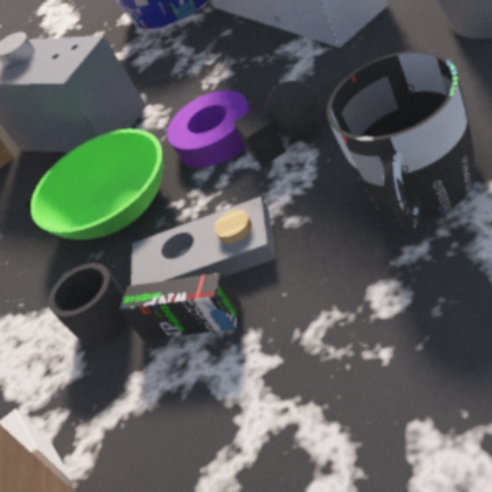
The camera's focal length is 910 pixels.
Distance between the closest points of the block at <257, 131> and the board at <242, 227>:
0.05 meters
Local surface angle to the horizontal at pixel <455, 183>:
83°
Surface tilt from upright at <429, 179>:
5°
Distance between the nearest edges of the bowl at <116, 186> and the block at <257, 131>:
0.05 meters
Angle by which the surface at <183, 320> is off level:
90°
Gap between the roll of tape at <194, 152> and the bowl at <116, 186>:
0.01 meters
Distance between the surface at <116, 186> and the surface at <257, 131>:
0.13 meters
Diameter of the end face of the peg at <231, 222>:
0.02 meters
